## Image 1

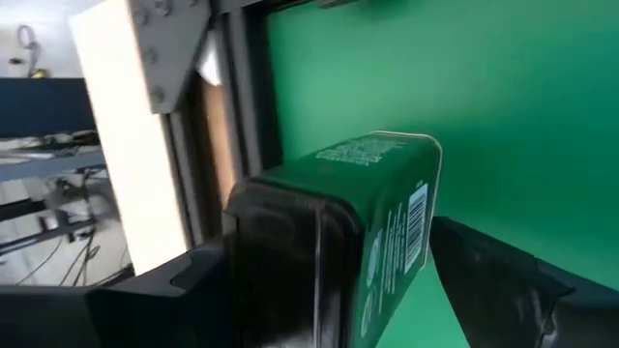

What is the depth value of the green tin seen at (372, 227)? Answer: 67 millimetres.
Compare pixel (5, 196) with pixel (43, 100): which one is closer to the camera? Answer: I'd say pixel (43, 100).
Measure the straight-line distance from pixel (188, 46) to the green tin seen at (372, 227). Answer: 129 millimetres
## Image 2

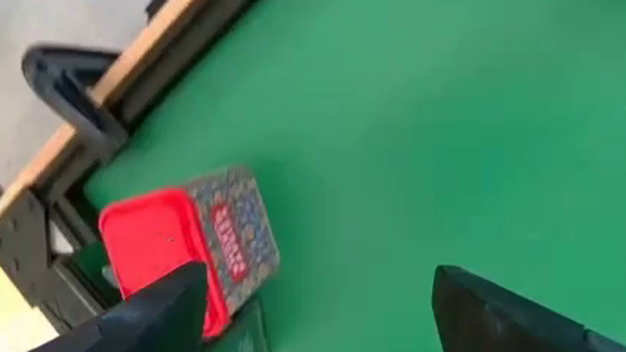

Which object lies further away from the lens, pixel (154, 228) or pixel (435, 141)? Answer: Farther: pixel (435, 141)
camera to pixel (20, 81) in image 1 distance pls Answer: 1395 millimetres.
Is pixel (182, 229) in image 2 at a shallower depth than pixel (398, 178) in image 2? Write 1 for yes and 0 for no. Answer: 1
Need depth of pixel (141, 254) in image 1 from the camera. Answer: Around 272 millimetres.
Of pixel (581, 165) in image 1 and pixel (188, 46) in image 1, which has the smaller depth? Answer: Going with pixel (581, 165) in image 1.
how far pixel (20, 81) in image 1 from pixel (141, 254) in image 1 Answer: About 1691 millimetres apart.
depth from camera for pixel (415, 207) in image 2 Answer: I'd say 269 millimetres.
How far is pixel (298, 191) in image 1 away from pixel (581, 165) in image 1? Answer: ~94 millimetres
